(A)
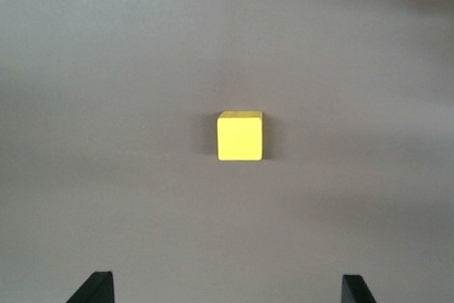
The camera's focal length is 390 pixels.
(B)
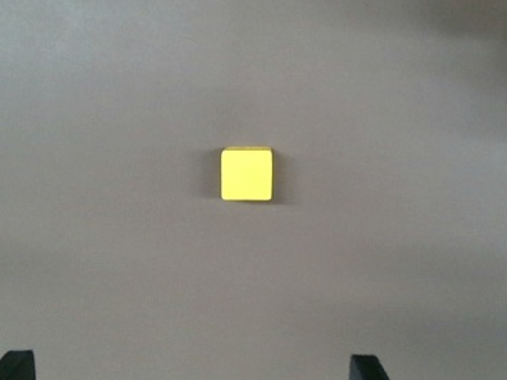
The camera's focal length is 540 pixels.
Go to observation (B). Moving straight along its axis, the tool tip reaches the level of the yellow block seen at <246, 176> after 37 centimeters.
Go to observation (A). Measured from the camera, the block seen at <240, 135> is 44 centimeters away.
